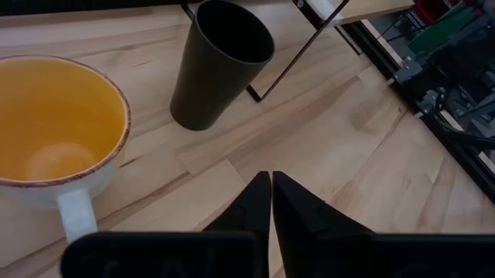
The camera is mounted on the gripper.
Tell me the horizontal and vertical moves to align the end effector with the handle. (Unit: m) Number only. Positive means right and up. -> [-0.109, -0.024]
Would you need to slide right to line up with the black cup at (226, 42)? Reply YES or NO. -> NO
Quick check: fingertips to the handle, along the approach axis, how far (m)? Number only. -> 0.023
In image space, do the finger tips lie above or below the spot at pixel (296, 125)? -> below
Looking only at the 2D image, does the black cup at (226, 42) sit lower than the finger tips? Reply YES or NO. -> NO
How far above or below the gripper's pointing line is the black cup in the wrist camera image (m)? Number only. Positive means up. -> 0.063
